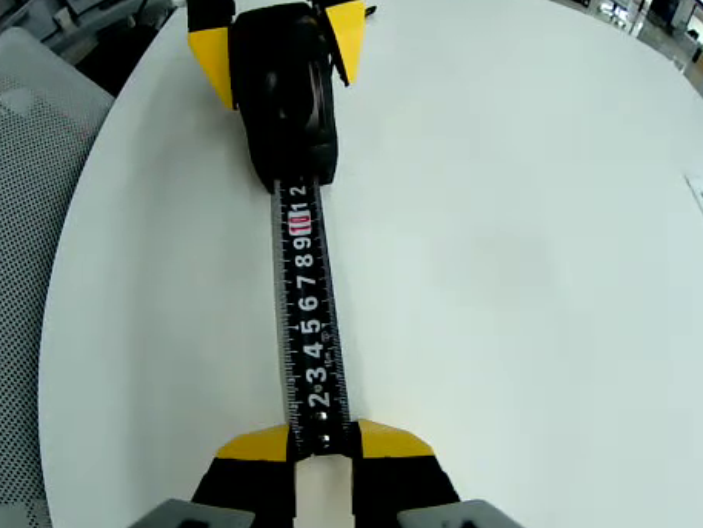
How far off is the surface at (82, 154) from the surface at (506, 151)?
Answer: 0.350 meters
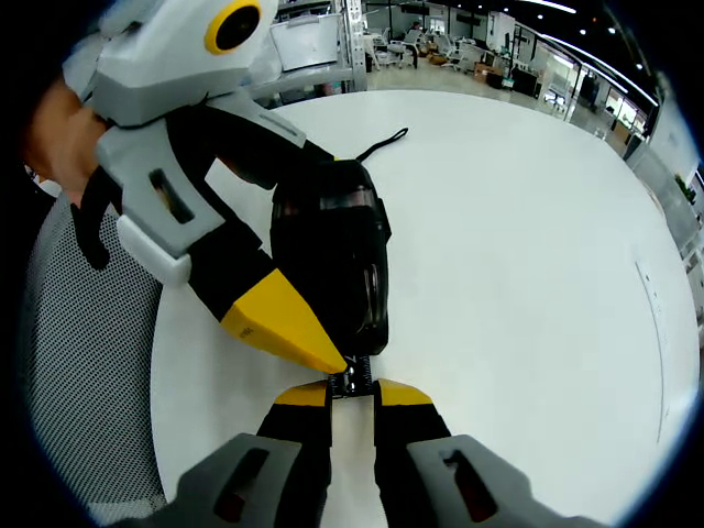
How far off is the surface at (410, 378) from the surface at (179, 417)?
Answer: 0.174 meters
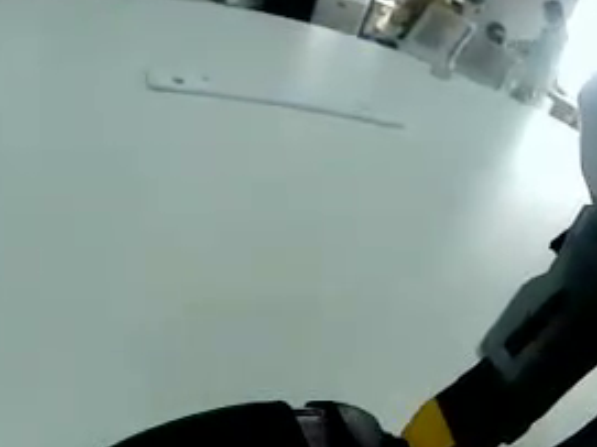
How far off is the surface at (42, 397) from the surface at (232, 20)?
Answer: 0.794 meters
